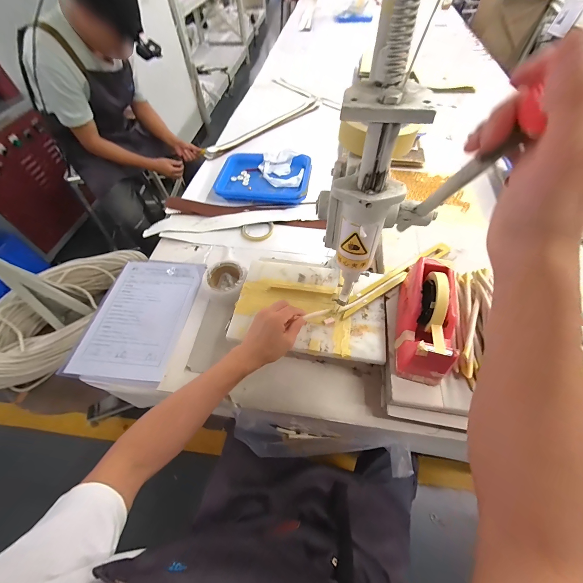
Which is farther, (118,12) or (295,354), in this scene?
(118,12)

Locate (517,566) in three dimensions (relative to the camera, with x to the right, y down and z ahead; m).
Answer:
(0.165, 0.201, 0.196)

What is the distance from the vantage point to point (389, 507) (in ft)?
1.887

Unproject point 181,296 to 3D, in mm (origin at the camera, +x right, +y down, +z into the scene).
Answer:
(-260, 12, 635)

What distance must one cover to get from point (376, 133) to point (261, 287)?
370 mm

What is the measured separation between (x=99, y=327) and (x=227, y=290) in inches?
11.37

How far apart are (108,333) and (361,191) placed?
1.910 ft

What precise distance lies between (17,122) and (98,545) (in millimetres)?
1701

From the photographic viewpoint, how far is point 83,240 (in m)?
1.566

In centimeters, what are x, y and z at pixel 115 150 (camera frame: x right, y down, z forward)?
(-69.3, -55.4, 105.8)

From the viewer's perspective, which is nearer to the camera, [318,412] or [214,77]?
[318,412]

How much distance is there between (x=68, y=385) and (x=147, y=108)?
1.123 m

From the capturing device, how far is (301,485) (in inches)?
22.99

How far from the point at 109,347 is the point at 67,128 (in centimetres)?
94.4

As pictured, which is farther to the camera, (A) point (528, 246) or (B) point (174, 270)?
(B) point (174, 270)

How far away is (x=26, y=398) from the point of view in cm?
82.2

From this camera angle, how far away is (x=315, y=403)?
1.645ft

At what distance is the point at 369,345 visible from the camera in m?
0.490

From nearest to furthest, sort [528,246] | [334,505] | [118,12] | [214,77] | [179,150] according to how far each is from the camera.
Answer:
[528,246] < [334,505] < [118,12] < [179,150] < [214,77]

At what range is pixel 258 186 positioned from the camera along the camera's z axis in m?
0.826

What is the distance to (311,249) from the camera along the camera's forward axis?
704 mm

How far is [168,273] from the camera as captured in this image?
0.667m

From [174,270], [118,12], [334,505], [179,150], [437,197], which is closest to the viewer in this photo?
[437,197]
